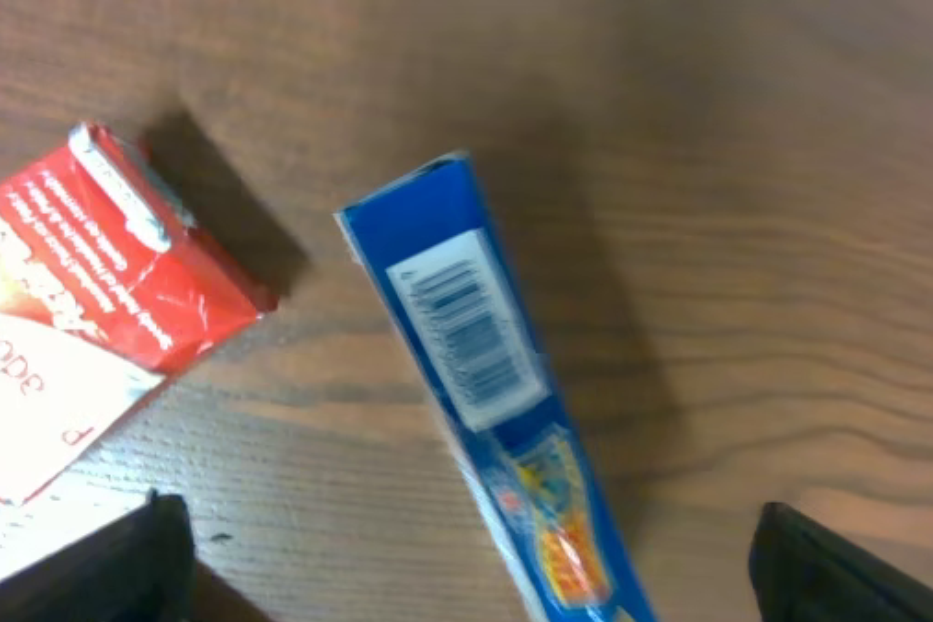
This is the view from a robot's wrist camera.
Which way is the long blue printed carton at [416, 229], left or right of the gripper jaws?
Left
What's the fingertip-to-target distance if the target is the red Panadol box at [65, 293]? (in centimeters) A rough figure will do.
Approx. 13 centimeters
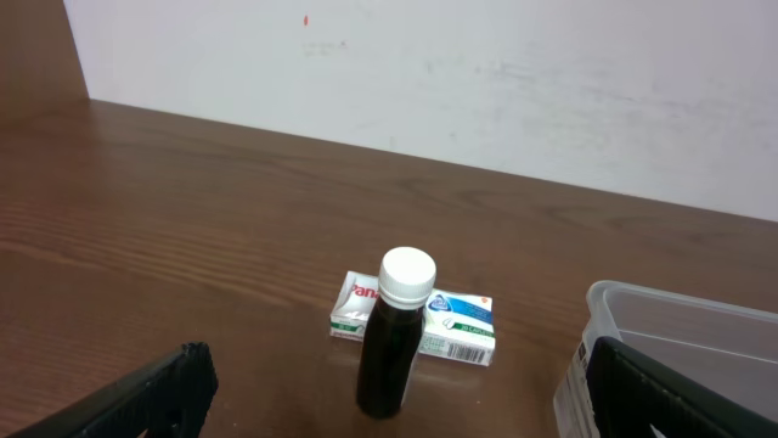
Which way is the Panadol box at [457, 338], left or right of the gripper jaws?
Right
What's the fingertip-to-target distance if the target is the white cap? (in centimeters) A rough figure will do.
Approx. 11 centimeters
